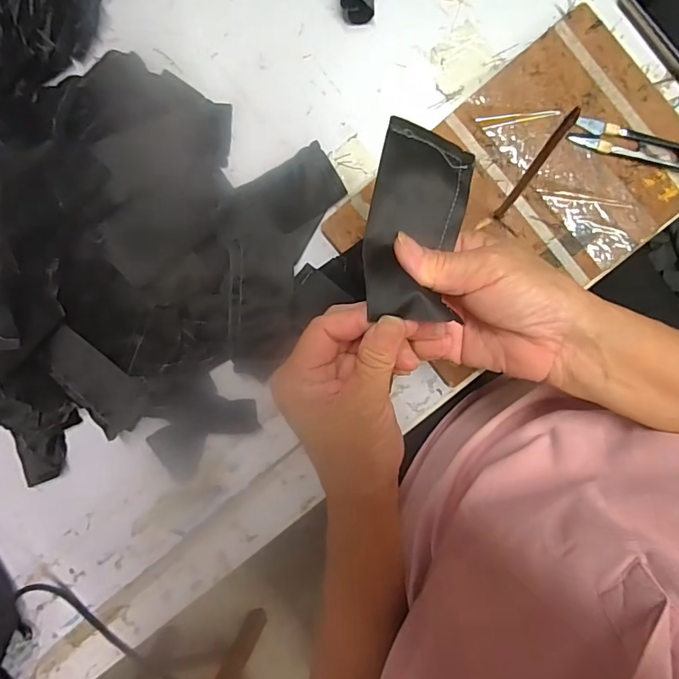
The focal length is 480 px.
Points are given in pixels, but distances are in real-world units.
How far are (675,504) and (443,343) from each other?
13.9 centimetres

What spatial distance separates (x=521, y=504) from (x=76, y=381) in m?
0.362

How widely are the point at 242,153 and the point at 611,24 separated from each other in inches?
12.61

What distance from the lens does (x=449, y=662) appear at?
23.8cm

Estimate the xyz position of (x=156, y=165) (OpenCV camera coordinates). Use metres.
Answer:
(-0.145, -0.143, 0.395)

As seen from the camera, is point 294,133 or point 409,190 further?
point 294,133

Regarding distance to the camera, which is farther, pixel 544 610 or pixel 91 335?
pixel 91 335

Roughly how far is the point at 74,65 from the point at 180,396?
1.007 feet

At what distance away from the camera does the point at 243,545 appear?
464 millimetres

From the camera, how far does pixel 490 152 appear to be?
37.1 cm

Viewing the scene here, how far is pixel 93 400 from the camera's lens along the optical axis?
16.93 inches

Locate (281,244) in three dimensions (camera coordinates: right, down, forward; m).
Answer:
(-0.047, -0.083, 0.412)

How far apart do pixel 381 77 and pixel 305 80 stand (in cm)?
6.5

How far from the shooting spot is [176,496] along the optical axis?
0.471 meters

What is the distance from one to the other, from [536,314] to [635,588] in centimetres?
12.7

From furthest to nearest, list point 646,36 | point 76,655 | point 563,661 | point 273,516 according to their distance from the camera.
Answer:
1. point 76,655
2. point 273,516
3. point 646,36
4. point 563,661

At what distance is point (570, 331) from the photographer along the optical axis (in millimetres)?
228

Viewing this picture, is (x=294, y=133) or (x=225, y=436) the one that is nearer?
(x=294, y=133)

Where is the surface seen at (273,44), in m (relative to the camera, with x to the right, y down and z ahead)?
(-0.055, -0.254, 0.403)

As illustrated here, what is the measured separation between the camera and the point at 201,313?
0.413 metres

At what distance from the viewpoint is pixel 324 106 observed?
0.401 metres

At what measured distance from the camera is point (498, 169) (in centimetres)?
37.1

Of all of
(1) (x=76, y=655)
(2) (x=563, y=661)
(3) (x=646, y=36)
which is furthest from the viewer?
(1) (x=76, y=655)
